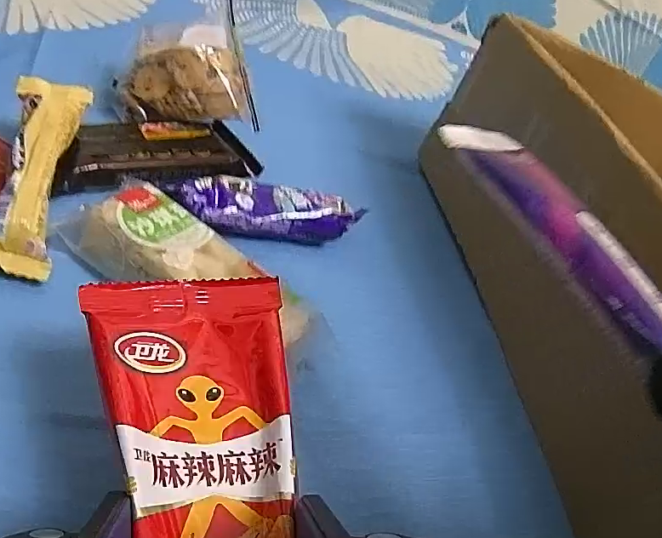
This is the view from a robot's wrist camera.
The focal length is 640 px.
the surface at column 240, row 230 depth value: 0.317 m
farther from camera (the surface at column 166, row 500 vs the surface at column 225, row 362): the surface at column 225, row 362
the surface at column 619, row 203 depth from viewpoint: 0.278 m
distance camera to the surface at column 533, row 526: 0.263 m
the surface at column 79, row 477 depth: 0.193 m
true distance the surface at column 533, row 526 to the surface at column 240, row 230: 0.202 m
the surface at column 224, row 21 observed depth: 0.350 m
